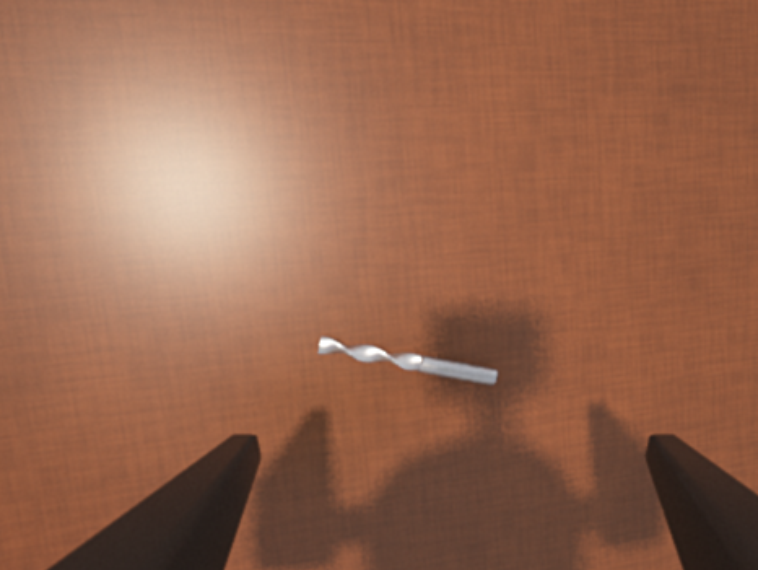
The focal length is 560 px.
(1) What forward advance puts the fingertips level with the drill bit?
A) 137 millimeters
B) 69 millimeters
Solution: B
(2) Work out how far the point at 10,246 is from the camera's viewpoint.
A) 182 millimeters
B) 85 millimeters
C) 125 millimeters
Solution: A
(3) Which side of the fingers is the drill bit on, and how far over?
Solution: 15 millimeters left.
